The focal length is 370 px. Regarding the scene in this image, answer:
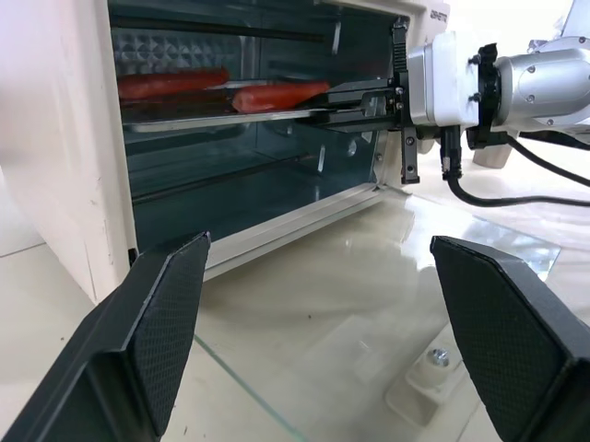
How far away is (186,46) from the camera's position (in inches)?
12.47

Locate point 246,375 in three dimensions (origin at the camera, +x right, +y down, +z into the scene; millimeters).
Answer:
(-26, 81, 191)

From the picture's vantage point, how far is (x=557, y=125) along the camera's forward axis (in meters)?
0.237

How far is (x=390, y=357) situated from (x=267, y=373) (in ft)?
0.233

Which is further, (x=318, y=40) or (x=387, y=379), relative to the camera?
(x=318, y=40)

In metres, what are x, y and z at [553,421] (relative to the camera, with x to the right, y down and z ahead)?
(0.043, 0.033, 0.060)

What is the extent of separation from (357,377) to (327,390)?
0.75 inches

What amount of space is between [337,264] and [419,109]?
5.08 inches

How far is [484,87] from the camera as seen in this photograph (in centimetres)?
23.3

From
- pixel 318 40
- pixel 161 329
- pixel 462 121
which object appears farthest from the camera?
pixel 318 40

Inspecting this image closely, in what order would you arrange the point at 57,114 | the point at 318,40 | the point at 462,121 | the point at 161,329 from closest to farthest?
1. the point at 161,329
2. the point at 57,114
3. the point at 462,121
4. the point at 318,40

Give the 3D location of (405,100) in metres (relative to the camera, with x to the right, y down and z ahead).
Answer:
(0.074, -0.082, 0.244)

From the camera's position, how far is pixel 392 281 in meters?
0.273

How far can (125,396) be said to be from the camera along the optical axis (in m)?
0.060

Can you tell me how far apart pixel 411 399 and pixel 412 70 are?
0.632 ft

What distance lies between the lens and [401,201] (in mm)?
398

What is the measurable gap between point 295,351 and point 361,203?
0.151m

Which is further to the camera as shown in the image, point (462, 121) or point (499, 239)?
point (499, 239)

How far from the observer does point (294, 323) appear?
0.751 ft

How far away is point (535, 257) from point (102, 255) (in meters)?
0.344

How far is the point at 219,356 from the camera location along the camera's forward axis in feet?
0.659

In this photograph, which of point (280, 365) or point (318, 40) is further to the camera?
point (318, 40)

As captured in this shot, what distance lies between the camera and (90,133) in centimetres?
14.4
